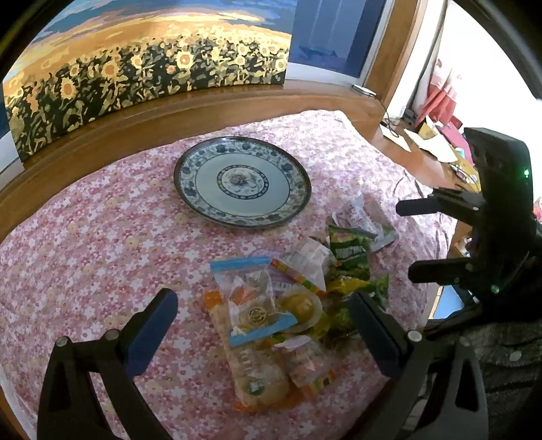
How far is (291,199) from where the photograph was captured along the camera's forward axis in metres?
0.260

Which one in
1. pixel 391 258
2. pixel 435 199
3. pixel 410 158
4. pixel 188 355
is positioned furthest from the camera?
pixel 410 158

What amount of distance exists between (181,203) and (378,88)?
0.863m

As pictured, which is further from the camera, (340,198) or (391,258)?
(340,198)

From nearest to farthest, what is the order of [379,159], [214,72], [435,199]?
[435,199], [214,72], [379,159]

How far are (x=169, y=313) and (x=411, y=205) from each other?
0.244 meters

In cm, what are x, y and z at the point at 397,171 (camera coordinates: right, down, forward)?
(29.8, -13.0, 37.4)

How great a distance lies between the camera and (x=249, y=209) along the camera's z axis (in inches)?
9.43

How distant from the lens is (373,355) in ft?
0.239

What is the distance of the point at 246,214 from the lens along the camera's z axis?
0.233m

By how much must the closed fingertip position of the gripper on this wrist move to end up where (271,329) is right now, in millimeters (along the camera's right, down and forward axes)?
(7, 35, 5)

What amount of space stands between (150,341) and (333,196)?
277 mm

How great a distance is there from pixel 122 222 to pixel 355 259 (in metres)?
0.253

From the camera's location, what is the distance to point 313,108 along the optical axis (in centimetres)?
41.0

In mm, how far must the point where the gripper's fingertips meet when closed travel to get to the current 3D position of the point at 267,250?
68

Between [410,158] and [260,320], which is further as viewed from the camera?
[410,158]

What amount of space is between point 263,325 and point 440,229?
38.4 cm

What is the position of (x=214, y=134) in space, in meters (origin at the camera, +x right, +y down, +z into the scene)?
(-0.074, -0.151, 0.295)

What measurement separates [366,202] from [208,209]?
0.192 metres

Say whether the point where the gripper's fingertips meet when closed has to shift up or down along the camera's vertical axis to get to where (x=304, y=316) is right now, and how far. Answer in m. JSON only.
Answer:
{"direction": "down", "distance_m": 0.034}

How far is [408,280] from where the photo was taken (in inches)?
7.74

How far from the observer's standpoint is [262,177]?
0.917ft

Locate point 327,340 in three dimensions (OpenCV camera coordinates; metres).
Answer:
(0.056, 0.094, 0.153)

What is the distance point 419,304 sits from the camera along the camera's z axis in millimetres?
180

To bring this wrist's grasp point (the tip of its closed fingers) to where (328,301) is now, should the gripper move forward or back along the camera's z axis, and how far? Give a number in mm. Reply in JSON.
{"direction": "forward", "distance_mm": 39}

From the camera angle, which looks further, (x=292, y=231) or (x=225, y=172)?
(x=225, y=172)

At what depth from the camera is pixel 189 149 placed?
10.32 inches
